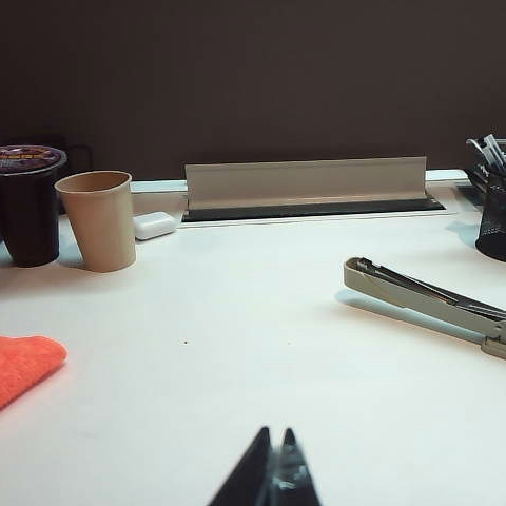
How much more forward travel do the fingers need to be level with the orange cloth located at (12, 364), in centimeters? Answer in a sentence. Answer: In the gripper's forward direction, the gap from the tips to the orange cloth located at (12, 364) measures 19.6 cm.
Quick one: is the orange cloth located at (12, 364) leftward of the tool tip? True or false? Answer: True
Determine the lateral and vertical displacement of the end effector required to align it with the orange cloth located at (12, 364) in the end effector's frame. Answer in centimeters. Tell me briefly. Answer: The gripper should go 21.4 cm left and 15.6 cm down.
